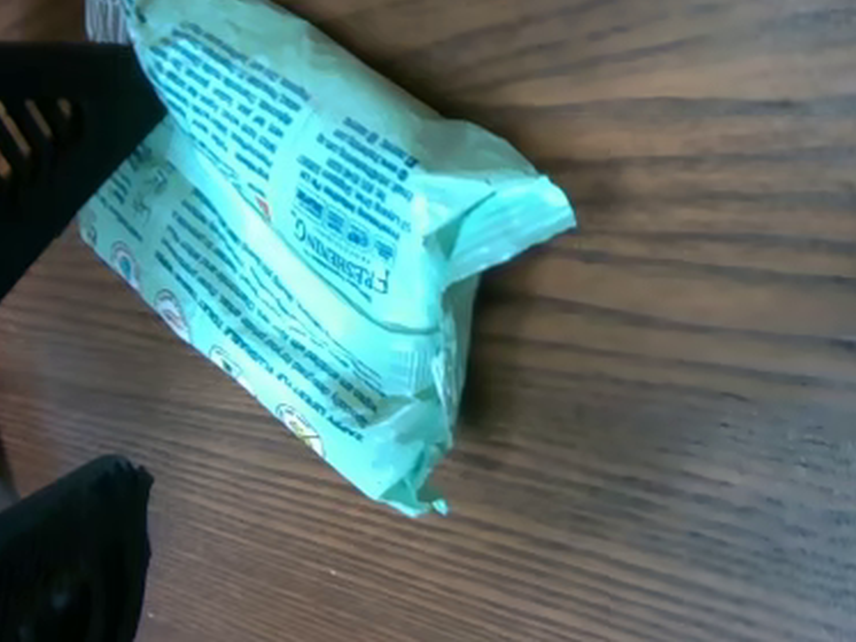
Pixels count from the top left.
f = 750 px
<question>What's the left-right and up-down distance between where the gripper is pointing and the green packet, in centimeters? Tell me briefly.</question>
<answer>I'd say 3.7 cm to the left and 2.2 cm up.</answer>
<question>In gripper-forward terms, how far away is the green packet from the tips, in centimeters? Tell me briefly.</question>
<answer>About 3.8 cm.</answer>
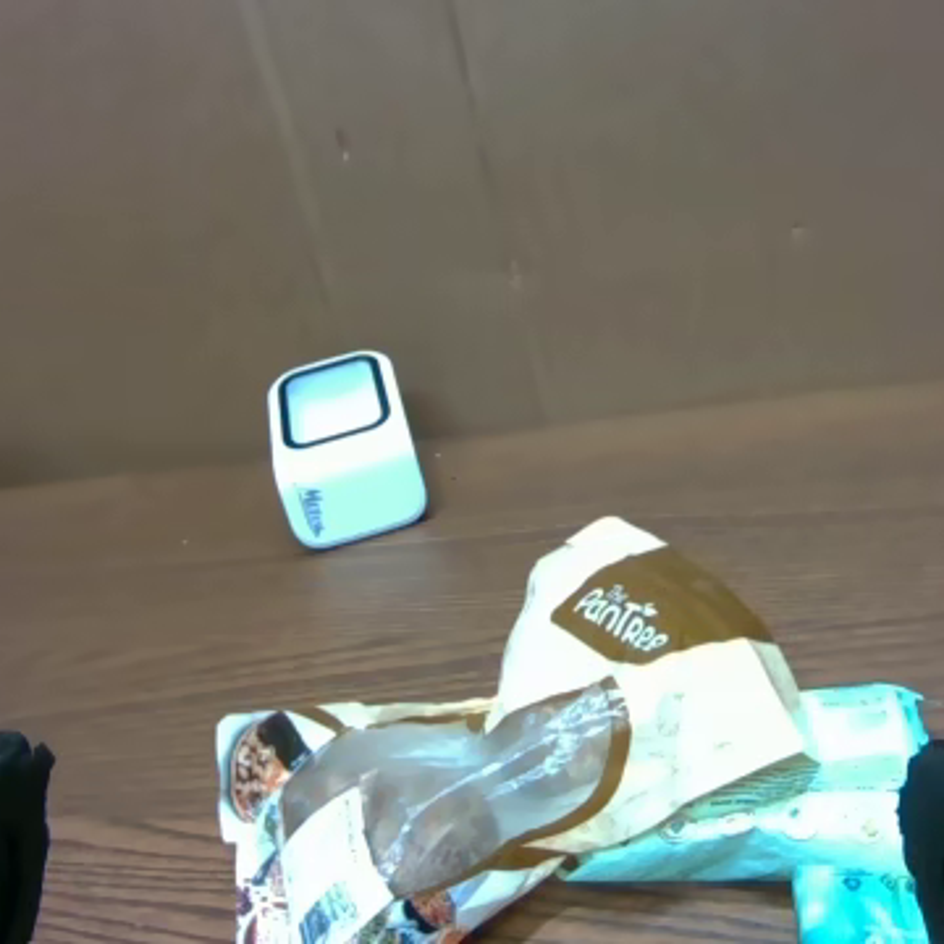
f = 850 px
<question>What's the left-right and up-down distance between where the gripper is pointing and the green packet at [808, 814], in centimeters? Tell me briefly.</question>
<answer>I'd say 9.7 cm to the right and 13.7 cm down.</answer>
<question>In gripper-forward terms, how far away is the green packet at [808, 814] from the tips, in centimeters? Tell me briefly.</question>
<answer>About 12.5 cm.</answer>
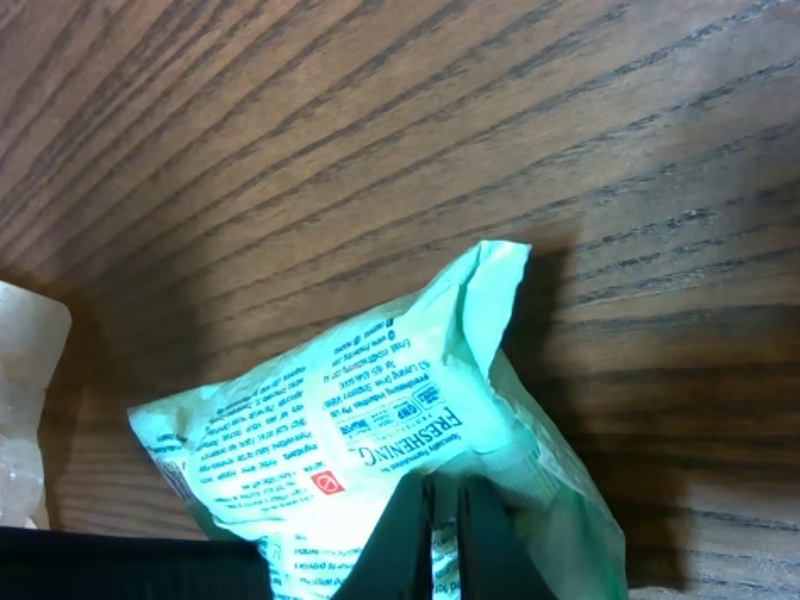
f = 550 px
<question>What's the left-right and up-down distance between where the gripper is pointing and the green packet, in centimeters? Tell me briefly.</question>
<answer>I'd say 3.3 cm to the left and 0.3 cm up.</answer>
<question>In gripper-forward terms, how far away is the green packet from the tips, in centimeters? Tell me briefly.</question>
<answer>About 1.1 cm.</answer>
